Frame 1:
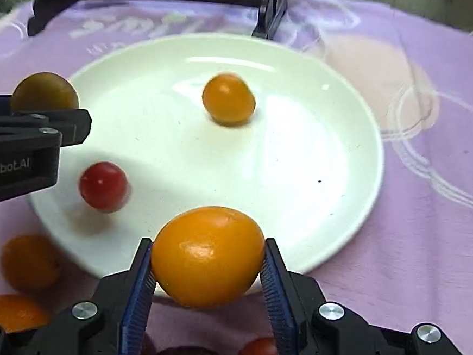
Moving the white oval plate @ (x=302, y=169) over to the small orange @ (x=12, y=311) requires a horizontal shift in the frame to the left.
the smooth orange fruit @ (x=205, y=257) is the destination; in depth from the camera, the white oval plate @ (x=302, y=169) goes closer
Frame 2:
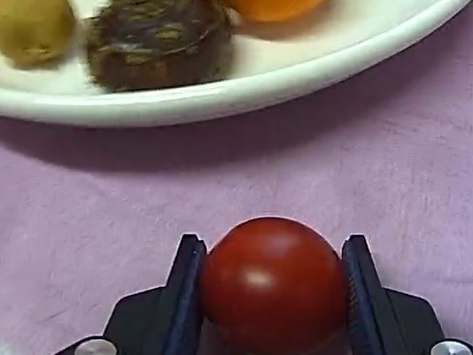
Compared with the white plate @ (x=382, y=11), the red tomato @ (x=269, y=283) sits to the left in the photo.
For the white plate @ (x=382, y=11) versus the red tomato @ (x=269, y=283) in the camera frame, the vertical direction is up.
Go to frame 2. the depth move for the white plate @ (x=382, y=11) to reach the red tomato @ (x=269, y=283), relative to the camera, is closer
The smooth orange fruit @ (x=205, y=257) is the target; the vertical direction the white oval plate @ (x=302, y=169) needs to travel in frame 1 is down.
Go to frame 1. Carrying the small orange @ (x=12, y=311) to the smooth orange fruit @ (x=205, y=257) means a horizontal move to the right in the frame.
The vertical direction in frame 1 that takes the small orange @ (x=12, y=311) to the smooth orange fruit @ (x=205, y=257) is up.
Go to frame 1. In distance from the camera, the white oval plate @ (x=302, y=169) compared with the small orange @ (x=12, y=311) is farther.
